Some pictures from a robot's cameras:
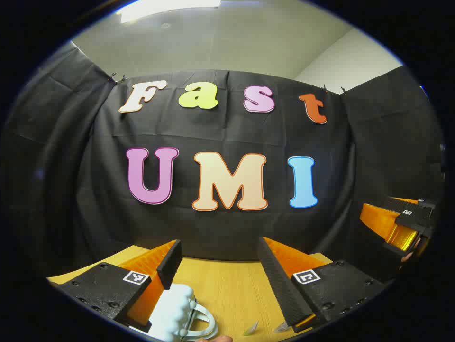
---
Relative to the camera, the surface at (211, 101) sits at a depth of 71.2cm.
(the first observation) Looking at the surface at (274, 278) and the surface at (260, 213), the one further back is the surface at (260, 213).
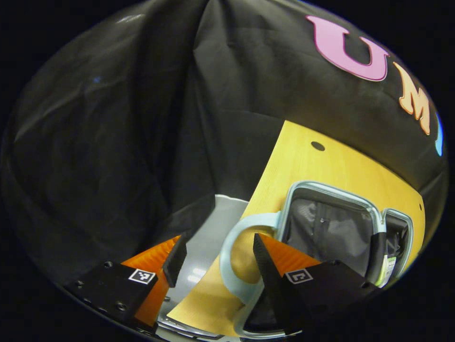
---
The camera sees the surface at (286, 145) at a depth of 43.0cm.
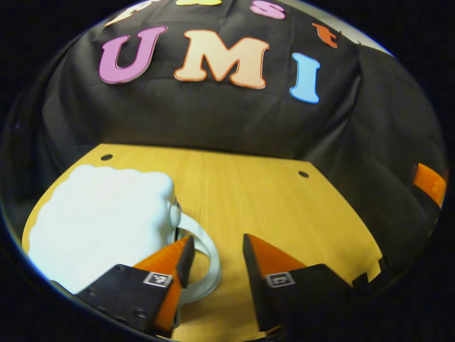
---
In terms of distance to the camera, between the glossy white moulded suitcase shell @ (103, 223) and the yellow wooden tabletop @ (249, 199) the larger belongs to the yellow wooden tabletop.
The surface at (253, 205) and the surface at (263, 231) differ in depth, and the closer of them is the surface at (263, 231).
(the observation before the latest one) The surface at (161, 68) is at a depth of 32.0cm.
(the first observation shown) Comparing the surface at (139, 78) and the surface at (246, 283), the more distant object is the surface at (139, 78).
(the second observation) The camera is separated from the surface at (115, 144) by 31.4cm.
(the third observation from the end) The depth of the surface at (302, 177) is 66.3cm.
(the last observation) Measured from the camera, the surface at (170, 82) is 42.9cm away.
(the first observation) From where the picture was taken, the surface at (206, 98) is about 71.3cm away.
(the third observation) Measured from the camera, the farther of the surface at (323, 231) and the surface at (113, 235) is the surface at (323, 231).
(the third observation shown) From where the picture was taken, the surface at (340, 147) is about 71.8cm away.
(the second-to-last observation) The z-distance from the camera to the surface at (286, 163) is 37.3cm.
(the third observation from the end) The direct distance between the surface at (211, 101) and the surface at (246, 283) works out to 97.3cm.
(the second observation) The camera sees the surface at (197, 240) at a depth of 88.0cm.
